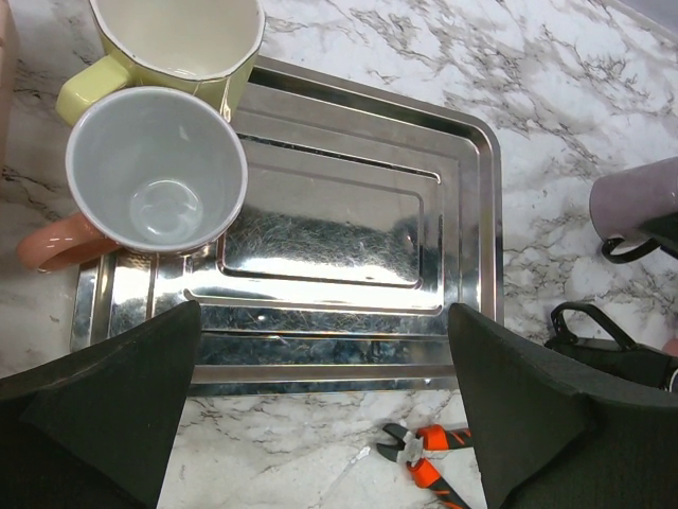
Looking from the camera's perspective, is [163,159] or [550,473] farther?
[163,159]

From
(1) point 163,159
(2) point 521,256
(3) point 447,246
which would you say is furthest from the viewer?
(2) point 521,256

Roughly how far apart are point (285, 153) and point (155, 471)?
0.265 meters

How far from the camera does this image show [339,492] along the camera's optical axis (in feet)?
1.053

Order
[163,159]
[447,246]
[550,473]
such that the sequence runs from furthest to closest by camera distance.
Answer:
[447,246]
[163,159]
[550,473]

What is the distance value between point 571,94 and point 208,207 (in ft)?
1.477

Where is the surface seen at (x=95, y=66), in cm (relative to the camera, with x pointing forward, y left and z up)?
(19.5, 11.7, 9.2)

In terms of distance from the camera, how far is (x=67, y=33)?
28.3cm

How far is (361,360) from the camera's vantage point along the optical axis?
34.1cm

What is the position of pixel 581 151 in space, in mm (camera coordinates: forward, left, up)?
(485, -281, 128)

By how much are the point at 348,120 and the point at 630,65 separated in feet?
1.456

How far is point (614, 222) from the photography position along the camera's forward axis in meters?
0.446

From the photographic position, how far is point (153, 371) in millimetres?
111

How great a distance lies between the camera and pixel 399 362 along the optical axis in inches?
13.95

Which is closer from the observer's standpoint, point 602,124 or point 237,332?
point 237,332

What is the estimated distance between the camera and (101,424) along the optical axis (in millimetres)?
88

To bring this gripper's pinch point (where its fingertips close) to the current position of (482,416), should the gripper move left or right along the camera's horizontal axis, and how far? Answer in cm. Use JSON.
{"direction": "right", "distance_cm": 4.6}

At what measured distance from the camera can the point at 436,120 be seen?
395 mm

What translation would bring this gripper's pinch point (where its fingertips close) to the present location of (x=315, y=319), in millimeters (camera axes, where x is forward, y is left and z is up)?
(180, 15, -29)

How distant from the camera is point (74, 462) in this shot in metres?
0.079

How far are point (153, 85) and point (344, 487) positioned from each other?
1.002 ft

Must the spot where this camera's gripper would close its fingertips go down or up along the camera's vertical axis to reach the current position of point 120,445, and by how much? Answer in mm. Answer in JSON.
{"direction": "down", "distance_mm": 24}

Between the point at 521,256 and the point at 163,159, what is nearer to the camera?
the point at 163,159

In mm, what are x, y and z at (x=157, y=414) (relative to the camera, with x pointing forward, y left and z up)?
(114, 51, -43)

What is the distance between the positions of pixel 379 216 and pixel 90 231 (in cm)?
22.6

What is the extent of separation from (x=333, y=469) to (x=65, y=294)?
0.229 metres

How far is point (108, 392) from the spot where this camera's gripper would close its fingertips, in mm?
75
